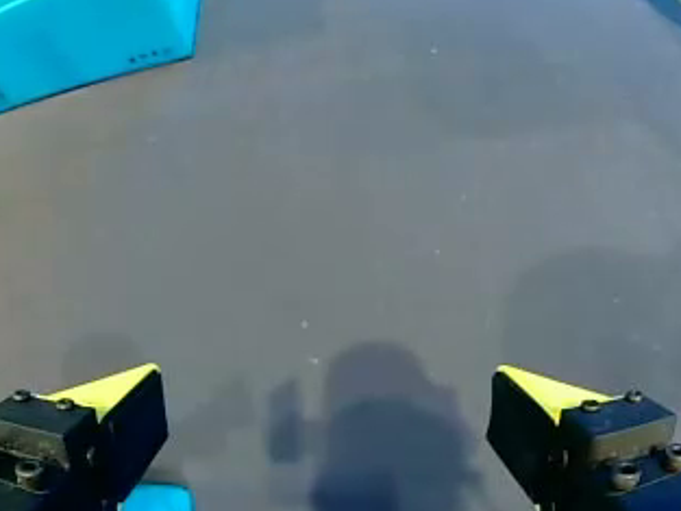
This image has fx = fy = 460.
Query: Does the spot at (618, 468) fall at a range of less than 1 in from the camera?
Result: No.
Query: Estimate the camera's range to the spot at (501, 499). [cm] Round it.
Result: About 27 cm.
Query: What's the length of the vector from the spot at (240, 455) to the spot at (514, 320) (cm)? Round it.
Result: About 22 cm.
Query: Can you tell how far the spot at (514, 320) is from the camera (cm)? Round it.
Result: About 32 cm.
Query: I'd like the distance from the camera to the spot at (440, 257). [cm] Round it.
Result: About 34 cm.
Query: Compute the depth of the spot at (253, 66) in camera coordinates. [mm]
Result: About 425 mm.
